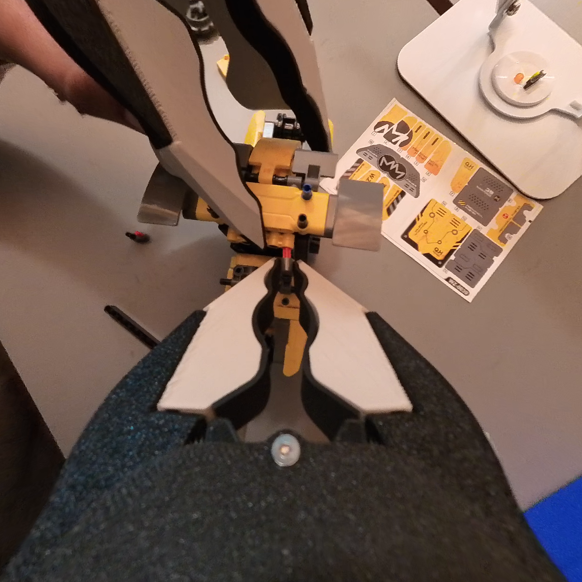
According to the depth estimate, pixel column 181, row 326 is 88 millimeters from the camera.
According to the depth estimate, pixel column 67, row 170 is 271 millimeters from the camera.
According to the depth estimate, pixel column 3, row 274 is 261 millimeters from the camera.
